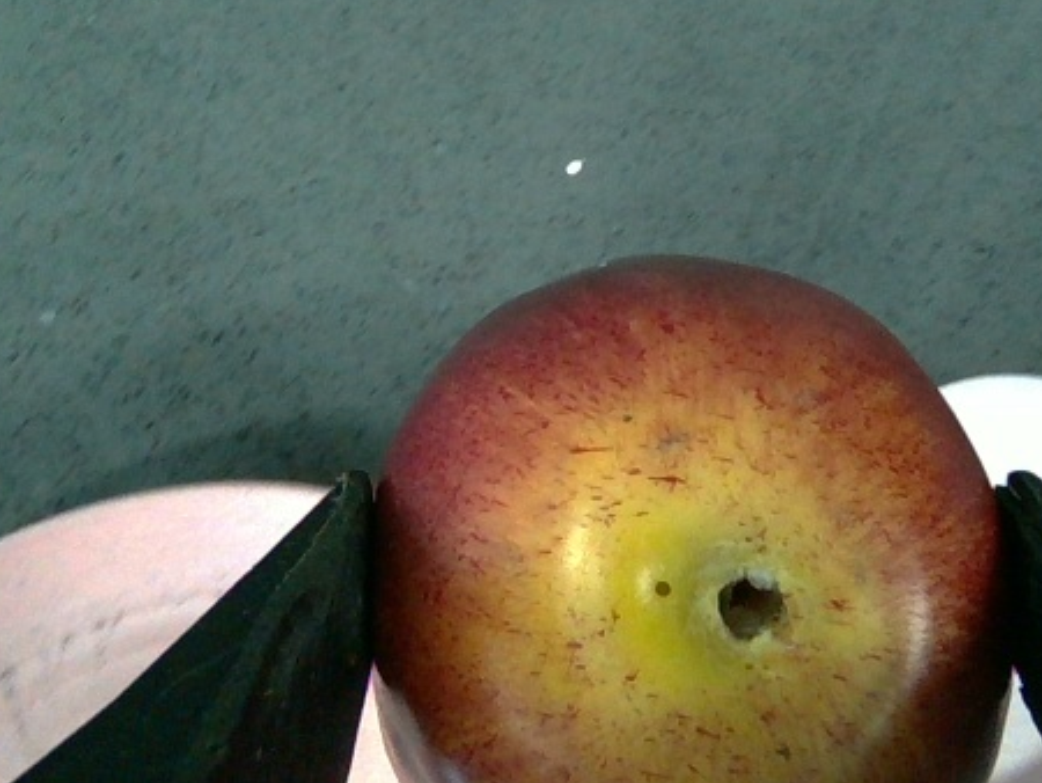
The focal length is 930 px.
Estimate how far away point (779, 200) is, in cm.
32.9
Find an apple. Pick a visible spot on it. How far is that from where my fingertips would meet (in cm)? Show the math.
Where the fingertips would meet: at (673, 509), depth ≈ 10.2 cm
Apple: at (691, 538), depth ≈ 8.4 cm
Forward = object depth − fingertip depth = 8.4 − 10.2 = -1.8 cm
Right of the fingertips ≈ 0.0 cm
Down from the fingertips ≈ -0.1 cm
Distance = √(forward² + right² + down²) = √((-1.8)² + 0.0² + (-0.1)²) = 1.8 cm
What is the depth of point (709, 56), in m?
0.366
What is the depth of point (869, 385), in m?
0.093
